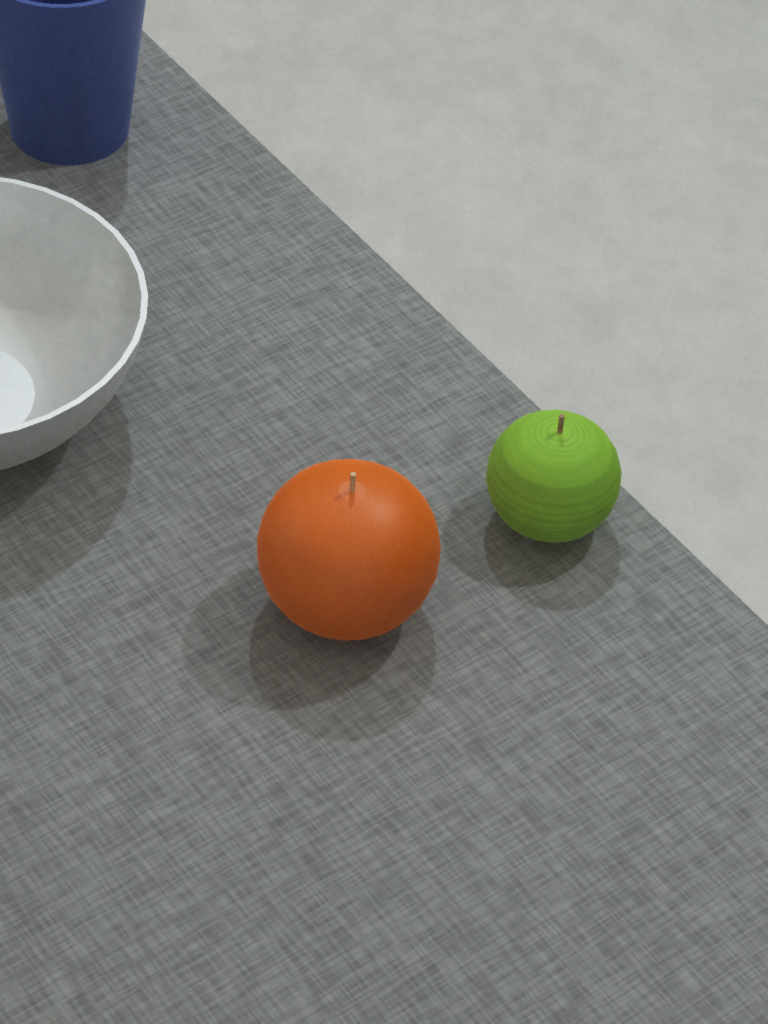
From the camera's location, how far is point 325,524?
43.74 inches

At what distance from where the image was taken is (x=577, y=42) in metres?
2.648

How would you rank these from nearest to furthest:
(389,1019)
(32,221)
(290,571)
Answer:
(389,1019), (290,571), (32,221)

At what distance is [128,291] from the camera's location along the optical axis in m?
1.238

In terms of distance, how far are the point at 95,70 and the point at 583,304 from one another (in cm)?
109.3

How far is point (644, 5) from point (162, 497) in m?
1.616

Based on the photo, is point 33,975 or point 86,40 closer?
point 33,975

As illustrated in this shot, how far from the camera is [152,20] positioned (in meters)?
2.637

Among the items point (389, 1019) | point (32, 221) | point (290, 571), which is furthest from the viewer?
point (32, 221)

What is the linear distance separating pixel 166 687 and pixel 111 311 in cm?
21.1

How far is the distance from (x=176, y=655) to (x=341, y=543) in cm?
9.8

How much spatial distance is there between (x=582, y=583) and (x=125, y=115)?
1.254ft

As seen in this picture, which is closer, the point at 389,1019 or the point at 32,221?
the point at 389,1019

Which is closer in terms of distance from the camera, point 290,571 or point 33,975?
point 33,975

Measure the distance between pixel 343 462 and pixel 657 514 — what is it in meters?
1.082

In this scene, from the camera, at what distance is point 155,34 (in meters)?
2.621

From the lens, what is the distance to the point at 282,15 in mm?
2654

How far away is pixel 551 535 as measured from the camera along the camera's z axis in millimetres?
1183

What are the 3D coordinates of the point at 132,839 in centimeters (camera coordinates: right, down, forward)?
(-10.5, 13.6, 107.9)

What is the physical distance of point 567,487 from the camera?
3.830 feet

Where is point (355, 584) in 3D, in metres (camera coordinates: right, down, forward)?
(-0.012, 0.031, 1.110)

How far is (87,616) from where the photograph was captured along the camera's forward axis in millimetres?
1162

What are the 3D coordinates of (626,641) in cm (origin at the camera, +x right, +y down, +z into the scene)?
(10.9, 5.8, 116.8)
